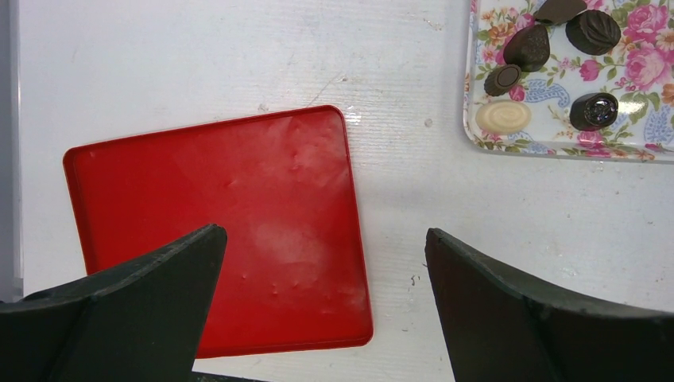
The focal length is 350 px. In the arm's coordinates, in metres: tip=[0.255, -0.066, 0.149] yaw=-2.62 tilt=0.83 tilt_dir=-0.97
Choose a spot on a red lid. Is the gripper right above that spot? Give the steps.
Red lid: pixel (249, 174)
Going straight down, the gripper lands at: (344, 206)
Offset right in the image ≈ -0.082 m
Offset up in the image ≈ 0.026 m
Image right, in the arm's axes = (cos(yaw), sin(yaw)) = (cos(-2.62), sin(-2.62)) = (-0.867, -0.498)
Image up, in the arm's axes = (-sin(yaw), cos(yaw)) = (0.498, -0.867)
Move = offset right × image right + offset up × image up = -0.082 × (-0.867, -0.498) + 0.026 × (0.498, -0.867) = (0.084, 0.018) m
New position = tip + move = (0.255, -0.066) + (0.084, 0.018) = (0.339, -0.048) m
Length of the move = √(0.084² + 0.018²) = 0.086 m
Lined up (within 0.02 m)? 0.086 ≥ 0.02, so no
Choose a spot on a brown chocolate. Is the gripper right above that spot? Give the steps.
Brown chocolate: pixel (504, 76)
Going straight down, the gripper lands at: (344, 206)
Offset right in the image ≈ 0.119 m
Offset up in the image ≈ 0.100 m
Image right, in the arm's axes = (cos(yaw), sin(yaw)) = (cos(-2.62), sin(-2.62)) = (-0.867, -0.498)
Image up, in the arm's axes = (-sin(yaw), cos(yaw)) = (0.498, -0.867)
Move = offset right × image right + offset up × image up = 0.119 × (-0.867, -0.498) + 0.100 × (0.498, -0.867) = (-0.053, -0.146) m
New position = tip + move = (0.255, -0.066) + (-0.053, -0.146) = (0.202, -0.212) m
Length of the move = √((-0.053)² + (-0.146)²) = 0.155 m
Lined up (within 0.02 m)? 0.155 ≥ 0.02, so no
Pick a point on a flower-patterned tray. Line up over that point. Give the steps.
Flower-patterned tray: pixel (630, 73)
Going straight down, the gripper lands at: (344, 206)
Offset right in the image ≈ 0.215 m
Offset up in the image ≈ 0.104 m
Image right, in the arm's axes = (cos(yaw), sin(yaw)) = (cos(-2.62), sin(-2.62)) = (-0.867, -0.498)
Image up, in the arm's axes = (-sin(yaw), cos(yaw)) = (0.498, -0.867)
Move = offset right × image right + offset up × image up = 0.215 × (-0.867, -0.498) + 0.104 × (0.498, -0.867) = (-0.135, -0.197) m
New position = tip + move = (0.255, -0.066) + (-0.135, -0.197) = (0.120, -0.263) m
Length of the move = √((-0.135)² + (-0.197)²) = 0.239 m
Lined up to begin with (within 0.02 m)? 0.239 ≥ 0.02, so no
